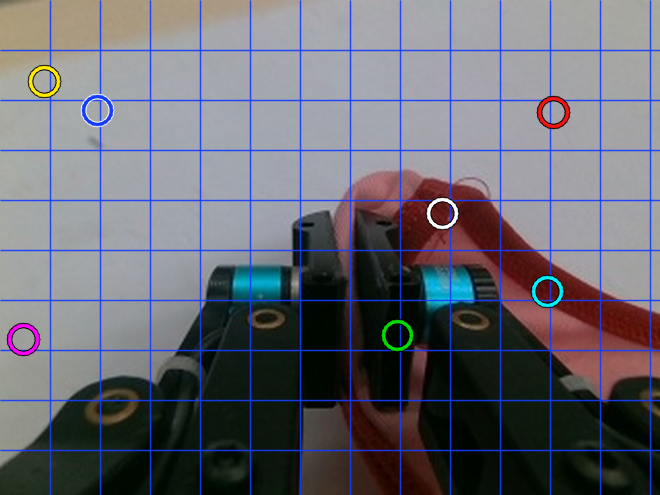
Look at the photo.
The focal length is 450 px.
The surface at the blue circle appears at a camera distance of 17 centimetres.
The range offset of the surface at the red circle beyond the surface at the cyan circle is 6 centimetres.
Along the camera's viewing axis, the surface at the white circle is 10 centimetres out.
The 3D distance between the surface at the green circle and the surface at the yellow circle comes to 18 centimetres.
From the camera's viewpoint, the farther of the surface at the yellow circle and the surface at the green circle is the surface at the yellow circle.
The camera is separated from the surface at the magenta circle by 12 centimetres.
